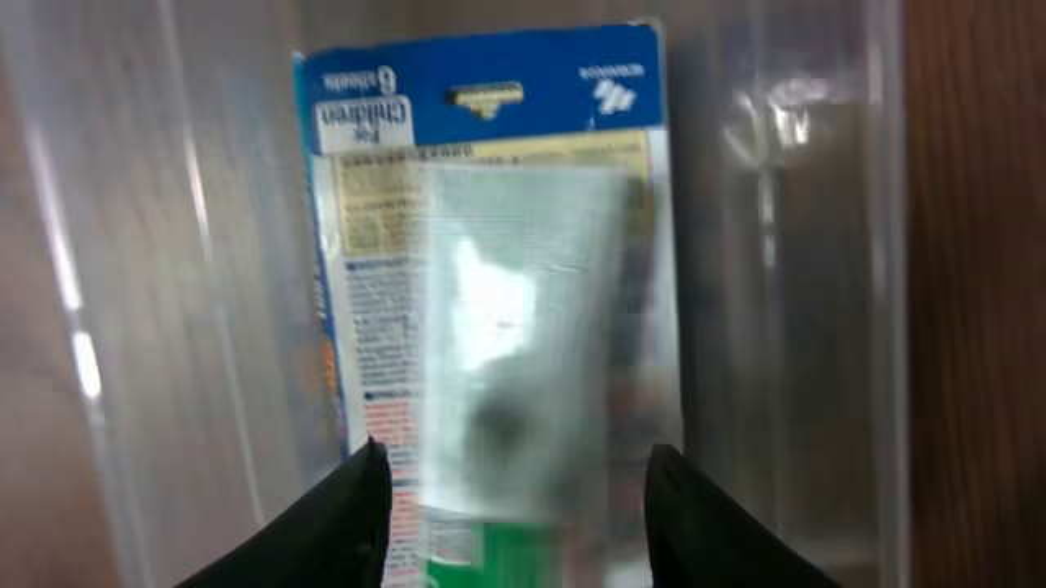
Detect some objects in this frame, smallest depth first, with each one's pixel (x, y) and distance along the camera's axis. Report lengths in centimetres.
blue and white package: [590, 97], 13.9 cm
clear plastic bin: [160, 136], 17.4 cm

